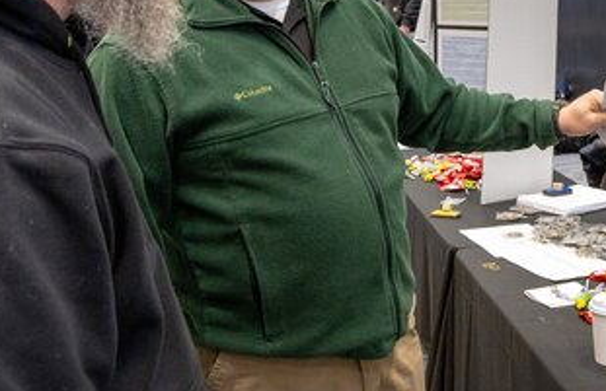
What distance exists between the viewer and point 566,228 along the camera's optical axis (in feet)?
7.56

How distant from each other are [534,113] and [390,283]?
53 centimetres

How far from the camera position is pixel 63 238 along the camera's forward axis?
0.80m

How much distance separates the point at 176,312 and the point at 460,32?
195cm

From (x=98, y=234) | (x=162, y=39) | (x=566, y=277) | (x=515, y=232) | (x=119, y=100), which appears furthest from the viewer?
(x=515, y=232)

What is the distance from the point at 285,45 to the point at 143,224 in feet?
2.15

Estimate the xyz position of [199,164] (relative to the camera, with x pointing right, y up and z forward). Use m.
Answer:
(-0.16, 0.05, 1.45)

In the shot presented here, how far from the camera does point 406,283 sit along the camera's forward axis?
1580mm

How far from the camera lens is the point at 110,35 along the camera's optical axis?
1.05 meters

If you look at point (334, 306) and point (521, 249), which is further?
point (521, 249)

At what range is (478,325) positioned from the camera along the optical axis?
2.08 metres

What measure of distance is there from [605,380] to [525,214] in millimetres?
1065

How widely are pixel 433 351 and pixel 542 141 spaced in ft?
2.77

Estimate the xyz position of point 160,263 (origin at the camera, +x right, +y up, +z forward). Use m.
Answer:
(-0.15, -0.07, 1.01)

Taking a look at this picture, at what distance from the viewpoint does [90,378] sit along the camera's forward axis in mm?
831

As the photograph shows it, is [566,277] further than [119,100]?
Yes

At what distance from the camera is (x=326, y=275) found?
1468 mm

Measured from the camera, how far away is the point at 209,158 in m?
1.45

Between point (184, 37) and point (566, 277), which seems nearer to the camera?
point (184, 37)

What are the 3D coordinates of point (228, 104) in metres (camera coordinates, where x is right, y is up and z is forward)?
(-0.12, 0.15, 1.44)

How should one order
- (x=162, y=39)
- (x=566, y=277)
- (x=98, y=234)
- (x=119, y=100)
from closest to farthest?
(x=98, y=234) → (x=162, y=39) → (x=119, y=100) → (x=566, y=277)

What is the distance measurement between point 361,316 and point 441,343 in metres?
0.95

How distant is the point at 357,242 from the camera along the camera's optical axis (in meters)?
1.48
